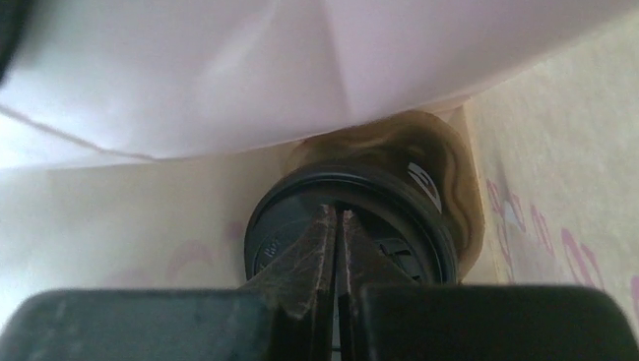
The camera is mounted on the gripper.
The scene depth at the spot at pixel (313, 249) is 10.6 centimeters.
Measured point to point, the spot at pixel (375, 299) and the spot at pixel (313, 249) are 7.2 centimeters apart.
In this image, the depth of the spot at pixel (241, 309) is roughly 3.4 centimeters.
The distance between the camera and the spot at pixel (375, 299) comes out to 3.4 centimeters.
